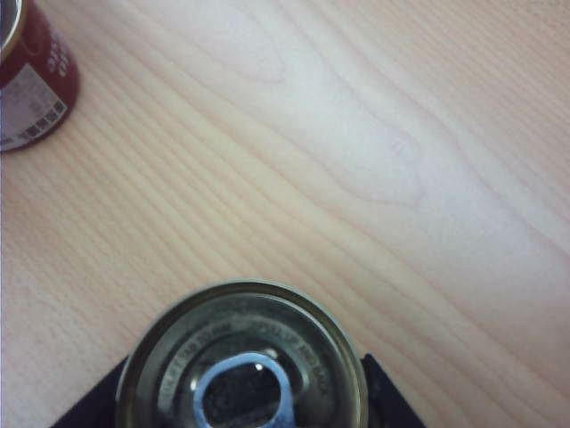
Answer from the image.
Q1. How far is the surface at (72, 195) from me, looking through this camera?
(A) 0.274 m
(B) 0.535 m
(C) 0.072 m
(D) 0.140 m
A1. (D) 0.140 m

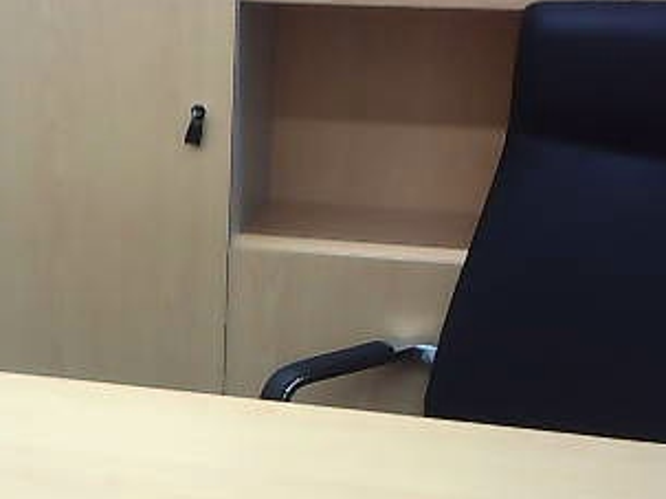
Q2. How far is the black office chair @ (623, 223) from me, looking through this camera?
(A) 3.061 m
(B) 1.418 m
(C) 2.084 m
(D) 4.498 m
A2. (B) 1.418 m

